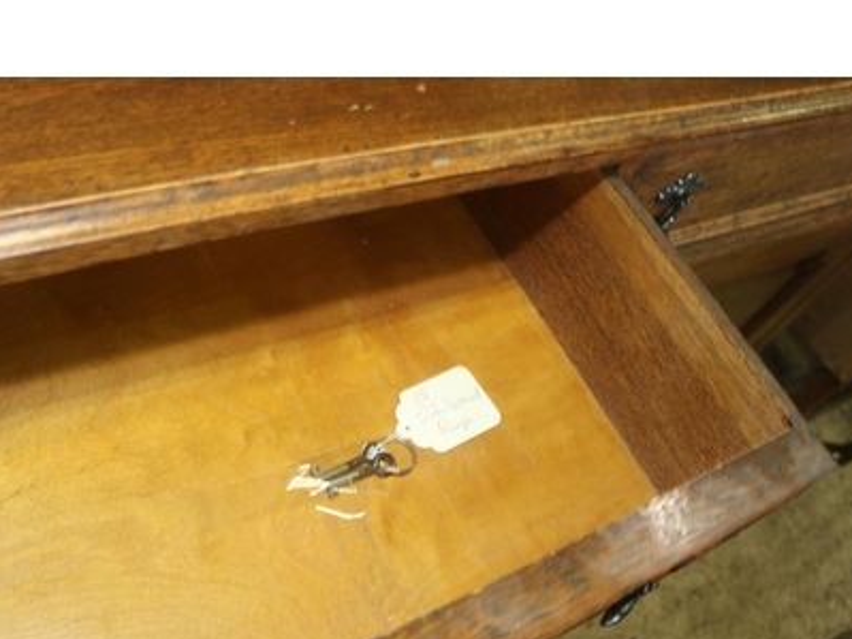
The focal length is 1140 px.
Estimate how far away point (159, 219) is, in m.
0.387
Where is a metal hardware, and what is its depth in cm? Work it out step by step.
Pixel: (366, 466)
Edge pixels: (317, 490), (415, 449)
Size in the image = √((415 − 317)² + (490 − 449)²) = 106 px
Actual size ≈ 4.9 cm
Depth = focal length × actual size / size in the image = 1140 × 4.9 / 106 = 52.7 cm
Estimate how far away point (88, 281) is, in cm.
52.9
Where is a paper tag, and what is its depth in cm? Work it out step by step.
Pixel: (445, 411)
Edge pixels: (398, 422), (492, 402)
Size in the image = √((492 − 398)² + (422 − 402)²) = 96 px
Actual size ≈ 4.6 cm
Depth = focal length × actual size / size in the image = 1140 × 4.6 / 96 = 54.6 cm
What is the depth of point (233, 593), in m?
0.483
